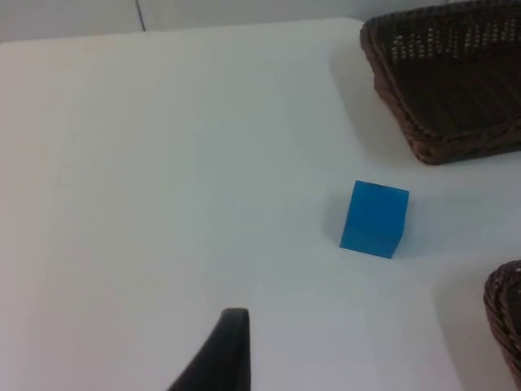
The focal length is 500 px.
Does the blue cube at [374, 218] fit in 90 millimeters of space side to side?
yes
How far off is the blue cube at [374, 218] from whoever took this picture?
approx. 44.2 centimeters
